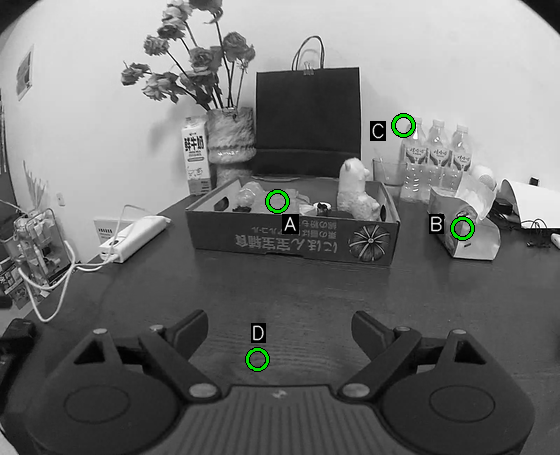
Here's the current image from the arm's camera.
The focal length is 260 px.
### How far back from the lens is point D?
The depth is 23.0 cm.

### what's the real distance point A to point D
I'd say 31.7 cm.

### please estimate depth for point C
The depth is 54.8 cm.

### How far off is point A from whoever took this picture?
47.9 cm, roughly.

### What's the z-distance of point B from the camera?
Depth: 33.2 cm.

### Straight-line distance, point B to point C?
~35.7 cm

